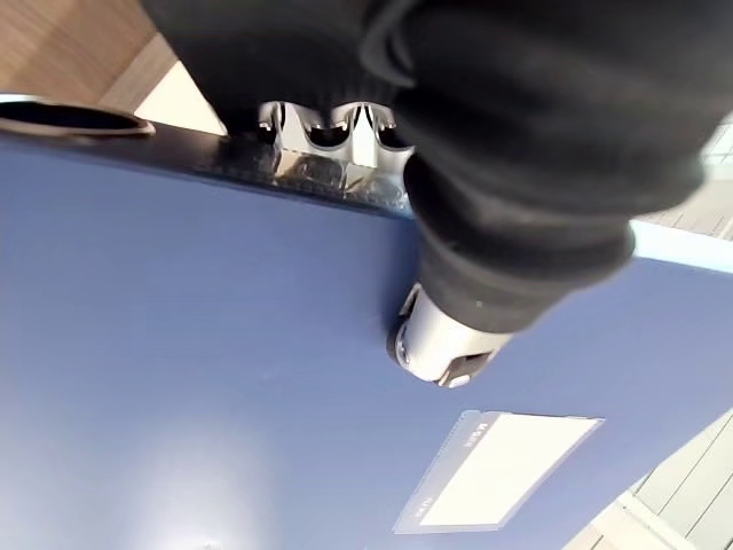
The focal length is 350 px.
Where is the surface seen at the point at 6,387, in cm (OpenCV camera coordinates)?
(-10.2, 2.9, 9.5)

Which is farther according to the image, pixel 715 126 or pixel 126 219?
pixel 126 219

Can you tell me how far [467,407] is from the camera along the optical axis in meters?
0.134

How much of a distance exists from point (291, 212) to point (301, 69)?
0.029 metres

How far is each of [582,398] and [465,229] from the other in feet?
0.381

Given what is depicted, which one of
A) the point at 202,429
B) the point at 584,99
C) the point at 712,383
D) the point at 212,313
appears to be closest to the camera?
the point at 584,99

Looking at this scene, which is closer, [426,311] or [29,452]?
[426,311]

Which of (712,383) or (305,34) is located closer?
(305,34)

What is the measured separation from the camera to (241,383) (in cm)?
10.9

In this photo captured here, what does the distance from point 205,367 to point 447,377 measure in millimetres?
70

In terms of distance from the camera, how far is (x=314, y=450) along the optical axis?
13.5 cm

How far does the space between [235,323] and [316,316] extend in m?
0.022

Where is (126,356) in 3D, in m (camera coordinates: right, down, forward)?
(-0.069, 0.020, 0.096)

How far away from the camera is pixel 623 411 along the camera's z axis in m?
0.151

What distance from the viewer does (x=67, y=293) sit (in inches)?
3.27

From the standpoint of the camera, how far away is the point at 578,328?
0.379ft

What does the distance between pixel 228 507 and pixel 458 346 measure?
132 mm

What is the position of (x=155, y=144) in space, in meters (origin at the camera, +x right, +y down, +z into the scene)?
(-0.049, -0.031, 0.078)

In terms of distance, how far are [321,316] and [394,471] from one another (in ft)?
0.308

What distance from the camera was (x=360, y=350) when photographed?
10.8 cm

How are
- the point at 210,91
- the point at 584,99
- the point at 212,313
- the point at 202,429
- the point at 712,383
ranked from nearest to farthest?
the point at 584,99 < the point at 210,91 < the point at 212,313 < the point at 202,429 < the point at 712,383

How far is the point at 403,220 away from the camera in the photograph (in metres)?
0.088

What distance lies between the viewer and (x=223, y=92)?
0.070 metres
